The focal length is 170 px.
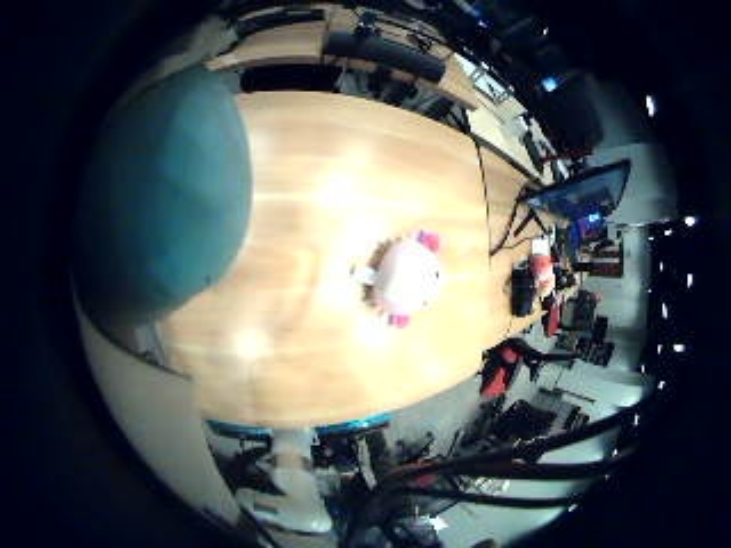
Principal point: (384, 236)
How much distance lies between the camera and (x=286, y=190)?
10.45 inches

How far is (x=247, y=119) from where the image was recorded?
0.230 metres

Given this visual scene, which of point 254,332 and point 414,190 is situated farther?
point 414,190

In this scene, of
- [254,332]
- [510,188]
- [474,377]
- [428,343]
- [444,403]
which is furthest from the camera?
[474,377]

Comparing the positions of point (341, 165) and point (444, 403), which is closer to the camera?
point (341, 165)

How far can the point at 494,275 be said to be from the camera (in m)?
0.521

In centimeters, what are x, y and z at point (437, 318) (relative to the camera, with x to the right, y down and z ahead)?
(12.8, 15.6, 37.1)

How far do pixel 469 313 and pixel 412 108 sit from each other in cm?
124.1

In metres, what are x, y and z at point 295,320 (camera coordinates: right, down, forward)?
(-0.148, 0.120, 0.265)

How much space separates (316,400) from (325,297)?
228 mm

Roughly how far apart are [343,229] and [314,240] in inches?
2.20

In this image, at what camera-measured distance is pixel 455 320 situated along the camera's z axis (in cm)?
39.1

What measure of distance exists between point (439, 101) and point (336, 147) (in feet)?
3.284

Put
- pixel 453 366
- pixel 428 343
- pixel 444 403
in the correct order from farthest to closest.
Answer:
1. pixel 444 403
2. pixel 453 366
3. pixel 428 343

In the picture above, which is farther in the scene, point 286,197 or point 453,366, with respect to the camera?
point 453,366

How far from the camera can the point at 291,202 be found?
0.881 feet

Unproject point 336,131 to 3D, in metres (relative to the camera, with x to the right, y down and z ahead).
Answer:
(-0.092, -0.245, 0.299)

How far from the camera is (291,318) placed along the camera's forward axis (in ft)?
0.859

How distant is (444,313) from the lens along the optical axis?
378mm

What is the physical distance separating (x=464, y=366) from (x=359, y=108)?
2.388ft

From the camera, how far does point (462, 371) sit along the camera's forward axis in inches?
15.92

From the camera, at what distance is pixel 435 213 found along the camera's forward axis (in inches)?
14.81

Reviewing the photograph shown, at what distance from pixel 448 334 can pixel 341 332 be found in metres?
0.263
